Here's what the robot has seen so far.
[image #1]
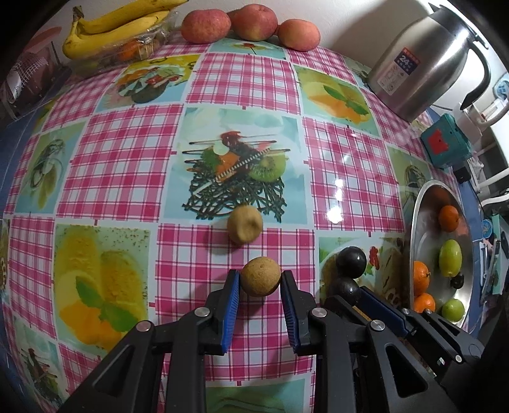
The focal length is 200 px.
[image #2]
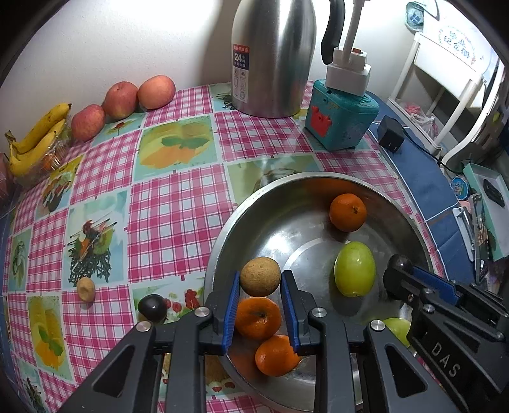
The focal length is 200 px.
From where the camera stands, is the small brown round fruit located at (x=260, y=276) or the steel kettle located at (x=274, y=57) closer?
the small brown round fruit
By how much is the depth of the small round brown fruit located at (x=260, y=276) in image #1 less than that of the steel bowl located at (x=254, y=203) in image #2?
57 mm
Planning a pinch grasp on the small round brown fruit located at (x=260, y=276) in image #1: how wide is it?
approximately 25 mm
